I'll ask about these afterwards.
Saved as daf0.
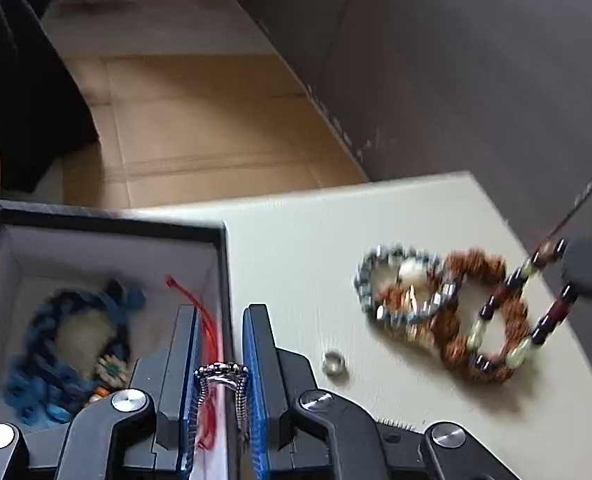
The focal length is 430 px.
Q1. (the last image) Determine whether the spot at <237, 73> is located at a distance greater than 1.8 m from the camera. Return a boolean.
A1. False

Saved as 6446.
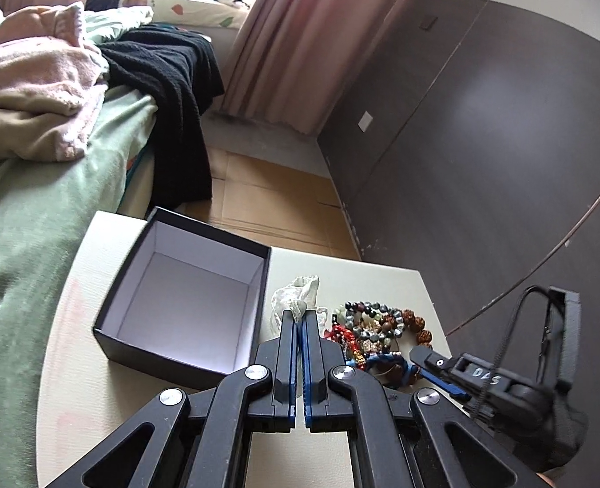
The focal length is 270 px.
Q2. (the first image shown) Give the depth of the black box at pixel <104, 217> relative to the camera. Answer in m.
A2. Around 0.170 m.

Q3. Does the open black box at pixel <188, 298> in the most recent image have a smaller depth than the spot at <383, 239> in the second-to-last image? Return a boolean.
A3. True

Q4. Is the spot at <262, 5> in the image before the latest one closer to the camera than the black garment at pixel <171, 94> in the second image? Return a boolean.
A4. False

